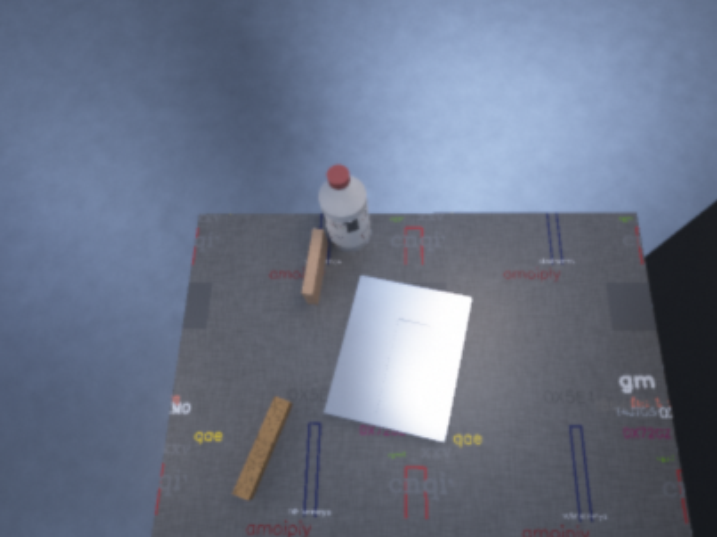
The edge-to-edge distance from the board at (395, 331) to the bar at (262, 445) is 50 millimetres.
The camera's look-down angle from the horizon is 67°.
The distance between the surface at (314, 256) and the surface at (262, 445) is 282 millimetres.
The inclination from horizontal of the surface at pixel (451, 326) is 0°.
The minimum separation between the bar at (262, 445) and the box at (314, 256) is 151 millimetres.
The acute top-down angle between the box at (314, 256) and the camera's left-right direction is 82°.
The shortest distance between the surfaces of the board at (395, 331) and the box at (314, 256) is 55 millimetres.
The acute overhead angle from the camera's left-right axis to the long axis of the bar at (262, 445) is 69°.
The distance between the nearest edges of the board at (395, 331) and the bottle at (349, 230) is 49 millimetres.
